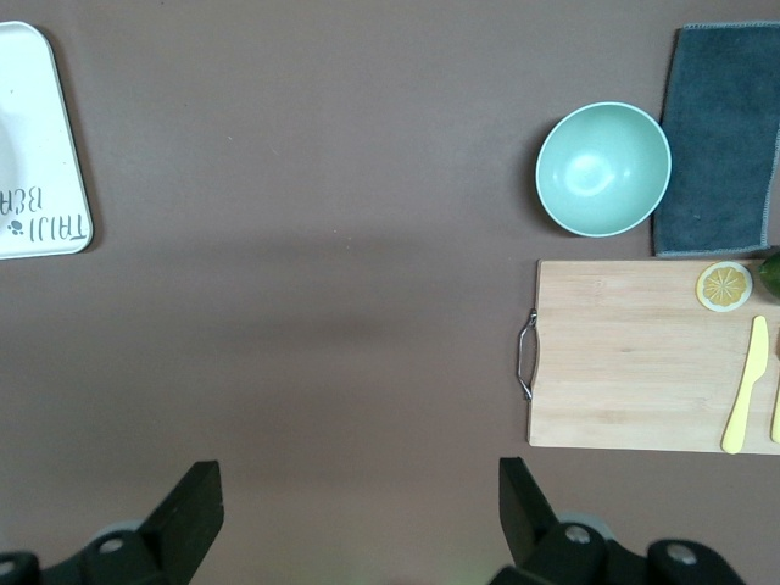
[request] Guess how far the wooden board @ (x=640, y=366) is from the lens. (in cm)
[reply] 55.9 cm
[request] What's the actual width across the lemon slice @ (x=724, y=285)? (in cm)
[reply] 5.9 cm
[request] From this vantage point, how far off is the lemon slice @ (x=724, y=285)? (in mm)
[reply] 527 mm
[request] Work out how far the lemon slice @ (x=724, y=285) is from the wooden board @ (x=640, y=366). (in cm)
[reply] 12.8 cm
